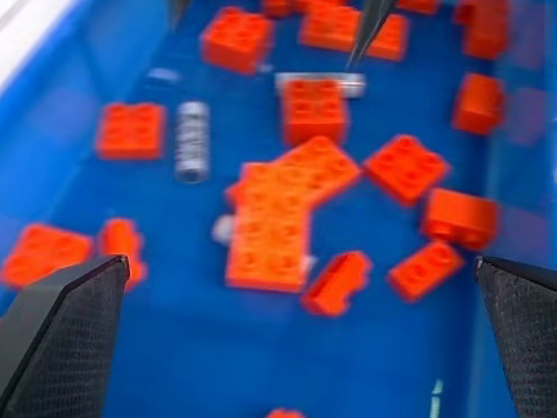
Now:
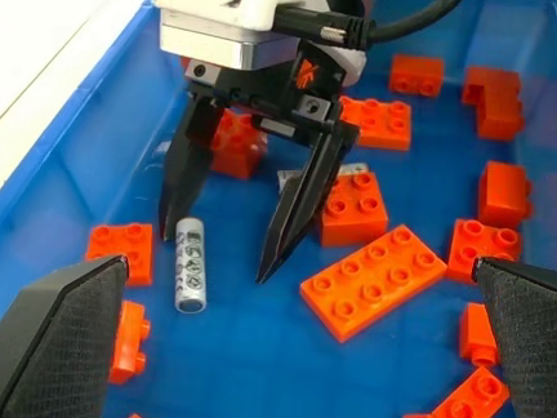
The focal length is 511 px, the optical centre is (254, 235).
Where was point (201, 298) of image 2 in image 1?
[199, 169]
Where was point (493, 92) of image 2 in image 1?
[483, 12]
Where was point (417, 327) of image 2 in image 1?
[387, 207]
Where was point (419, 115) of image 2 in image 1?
[412, 29]
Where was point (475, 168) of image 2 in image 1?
[456, 79]
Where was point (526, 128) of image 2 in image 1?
[508, 46]
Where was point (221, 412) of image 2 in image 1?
[213, 261]
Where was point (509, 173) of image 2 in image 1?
[485, 85]
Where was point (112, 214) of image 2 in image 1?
[126, 93]
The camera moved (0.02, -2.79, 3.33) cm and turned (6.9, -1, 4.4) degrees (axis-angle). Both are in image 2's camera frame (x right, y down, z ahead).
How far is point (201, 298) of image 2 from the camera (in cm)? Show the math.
In image 1: (199, 169)
Lens distortion: small
Corrected for the turn = (199, 169) rotated by (-6.9, 1, -4.4) degrees = (206, 235)
Disparity in y = 235 - 298 = -63 px
Pixels from centre = 235 - 235 = 0 px
Depth = (focal length * move down - pixels from centre * move ahead) / disparity = (511 * (-2.79) - 0 * 3.33) / (-63) = (-1425.69 - 0) / (-63) = -1425.69 / (-63) = 22.6 cm
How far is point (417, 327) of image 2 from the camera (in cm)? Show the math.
In image 1: (387, 207)
Lens distortion: small
Corrected for the turn = (387, 207) rotated by (-6.9, 1, -4.4) degrees = (396, 258)
Disparity in y = 258 - 327 = -69 px
Pixels from centre = 258 - 235 = 23 px
Depth = (focal length * move down - pixels from centre * move ahead) / disparity = (511 * (-2.79) - 23 * 3.33) / (-69) = (-1425.69 - 76.59) / (-69) = -1502.28 / (-69) = 21.8 cm
